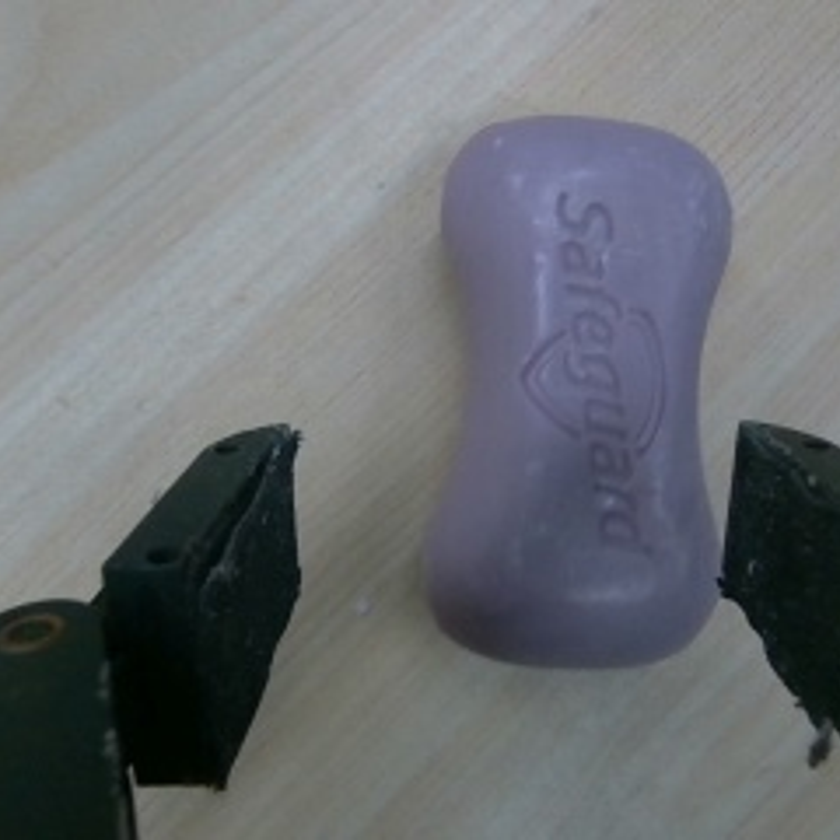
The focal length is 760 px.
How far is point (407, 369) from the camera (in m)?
0.146
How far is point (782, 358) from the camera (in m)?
0.155
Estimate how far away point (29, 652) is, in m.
0.063
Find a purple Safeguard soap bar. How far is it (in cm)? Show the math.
Location: (586, 218)
Edge pixels: (568, 667), (589, 121)
Apparent size = √((589 − 568)² + (667 − 121)²) = 546 px
Physical size ≈ 8.9 cm
Depth = focal length × physical size / apparent size = 760 × 8.9 / 546 = 12.4 cm
